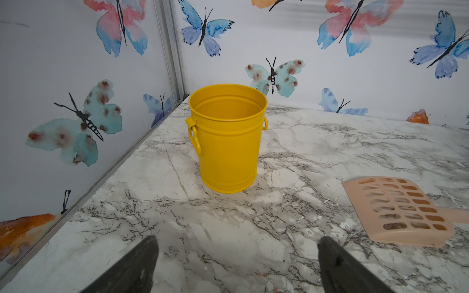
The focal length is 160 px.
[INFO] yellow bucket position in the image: (227,137)
